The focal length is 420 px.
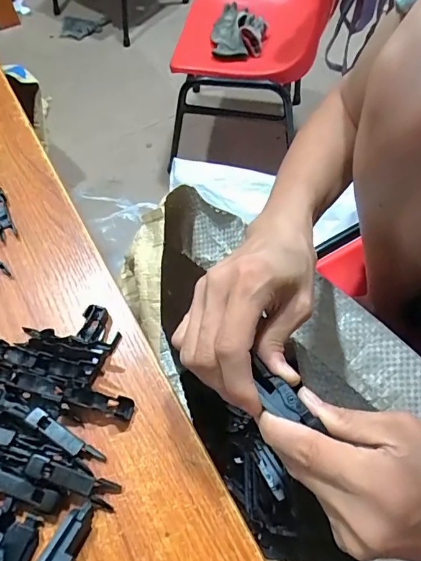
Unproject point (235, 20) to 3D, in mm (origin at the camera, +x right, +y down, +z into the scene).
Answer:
(63, -649, 1028)

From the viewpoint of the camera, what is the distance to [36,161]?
0.38 metres

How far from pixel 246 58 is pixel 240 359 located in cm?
97.7

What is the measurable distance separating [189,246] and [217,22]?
889 millimetres

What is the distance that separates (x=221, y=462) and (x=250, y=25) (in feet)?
3.27

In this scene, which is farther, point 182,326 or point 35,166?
point 35,166

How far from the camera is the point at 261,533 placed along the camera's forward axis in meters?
0.39

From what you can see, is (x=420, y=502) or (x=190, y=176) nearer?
(x=420, y=502)

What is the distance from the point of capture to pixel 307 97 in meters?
1.36

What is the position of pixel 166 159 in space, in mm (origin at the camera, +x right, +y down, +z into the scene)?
(-133, -366, 1256)

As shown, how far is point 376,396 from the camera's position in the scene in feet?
1.01

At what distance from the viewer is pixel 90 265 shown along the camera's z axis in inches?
12.93

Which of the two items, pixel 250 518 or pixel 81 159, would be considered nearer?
pixel 250 518

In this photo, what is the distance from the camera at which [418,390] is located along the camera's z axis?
304mm

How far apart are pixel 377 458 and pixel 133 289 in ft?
0.88

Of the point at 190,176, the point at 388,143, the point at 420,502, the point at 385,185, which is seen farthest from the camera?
the point at 190,176

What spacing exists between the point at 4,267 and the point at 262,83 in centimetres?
81.8

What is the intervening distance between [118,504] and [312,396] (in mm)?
131

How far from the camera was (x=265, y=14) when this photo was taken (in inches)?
40.54

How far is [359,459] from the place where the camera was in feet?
0.61

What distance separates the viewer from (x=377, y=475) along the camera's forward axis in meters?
0.18

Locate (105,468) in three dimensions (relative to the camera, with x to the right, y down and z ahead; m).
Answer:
(-0.064, 0.115, 0.257)

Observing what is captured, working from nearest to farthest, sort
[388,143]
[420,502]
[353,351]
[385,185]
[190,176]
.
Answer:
[420,502]
[388,143]
[385,185]
[353,351]
[190,176]
